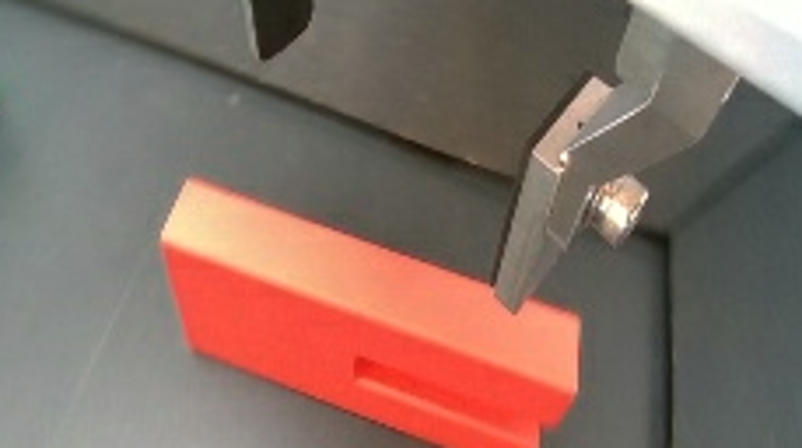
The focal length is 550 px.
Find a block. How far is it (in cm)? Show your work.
Location: (401, 341)
Opposite edges: (164, 258), (570, 404)
Size in the image = sqrt((570 - 164)^2 + (404 - 258)^2) = 431 px
Actual size: about 14.9 cm
Distance from the camera = focal length * actual size / size in the image = 550 * 14.9 / 431 = 19.0 cm
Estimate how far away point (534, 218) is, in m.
0.12
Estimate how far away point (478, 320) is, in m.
0.19
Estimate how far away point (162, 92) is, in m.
0.32
